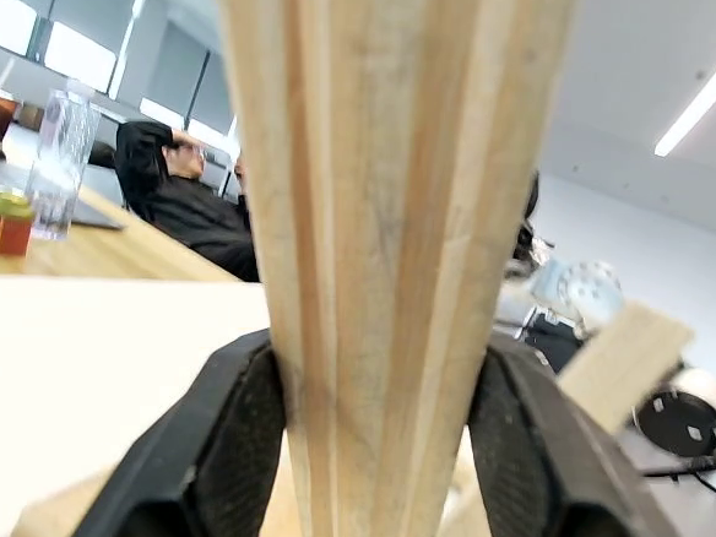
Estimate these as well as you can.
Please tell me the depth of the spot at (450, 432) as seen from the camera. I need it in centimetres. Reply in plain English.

The camera is separated from the spot at (450, 432) by 7.9 centimetres.

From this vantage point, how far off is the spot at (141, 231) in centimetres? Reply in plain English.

In camera coordinates, the spot at (141, 231) has a depth of 76.2 centimetres.

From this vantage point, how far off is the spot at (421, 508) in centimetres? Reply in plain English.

From where the picture was taken, the spot at (421, 508) is about 9.0 centimetres away.

